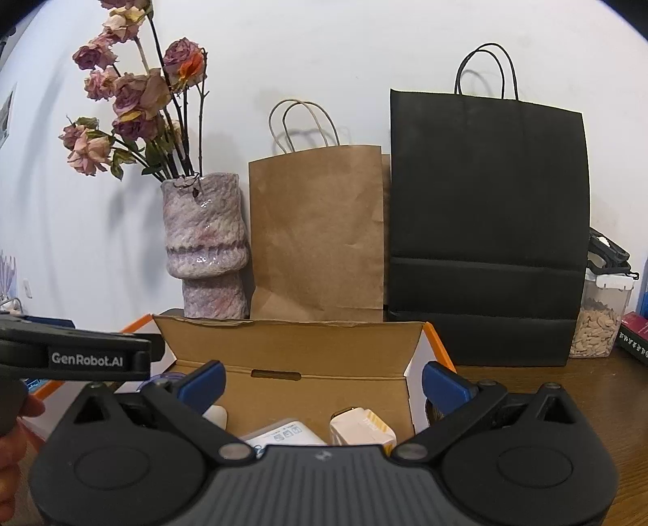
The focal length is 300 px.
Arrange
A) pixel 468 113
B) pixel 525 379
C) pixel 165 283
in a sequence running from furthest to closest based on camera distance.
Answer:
pixel 165 283 → pixel 525 379 → pixel 468 113

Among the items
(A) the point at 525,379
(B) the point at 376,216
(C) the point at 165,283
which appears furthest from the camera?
(C) the point at 165,283

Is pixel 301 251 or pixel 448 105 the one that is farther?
pixel 301 251

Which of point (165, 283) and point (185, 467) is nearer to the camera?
point (185, 467)

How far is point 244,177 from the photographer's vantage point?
46.7cm

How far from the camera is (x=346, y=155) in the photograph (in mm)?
362

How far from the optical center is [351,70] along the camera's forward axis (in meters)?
0.368

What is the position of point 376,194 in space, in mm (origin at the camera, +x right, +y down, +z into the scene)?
(65, -126, 368)

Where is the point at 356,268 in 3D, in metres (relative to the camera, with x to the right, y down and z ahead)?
(0.040, -0.031, 0.384)

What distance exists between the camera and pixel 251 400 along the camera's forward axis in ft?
0.954

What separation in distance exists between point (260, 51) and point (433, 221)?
0.420 metres

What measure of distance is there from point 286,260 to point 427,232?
19.8 centimetres

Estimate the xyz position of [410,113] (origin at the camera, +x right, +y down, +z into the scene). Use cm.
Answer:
(9.5, -20.1, 28.6)

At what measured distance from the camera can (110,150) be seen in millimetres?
335

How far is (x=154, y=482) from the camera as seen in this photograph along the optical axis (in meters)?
0.041

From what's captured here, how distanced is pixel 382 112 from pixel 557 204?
273 mm

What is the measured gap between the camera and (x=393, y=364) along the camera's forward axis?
12.28 inches

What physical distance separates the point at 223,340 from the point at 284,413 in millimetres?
114

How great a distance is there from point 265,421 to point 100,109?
2.756 feet

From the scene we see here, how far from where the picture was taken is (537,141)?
0.245 meters

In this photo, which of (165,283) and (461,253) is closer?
(461,253)

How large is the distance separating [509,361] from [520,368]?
2.0 cm

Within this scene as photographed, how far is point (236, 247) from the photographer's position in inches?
16.94
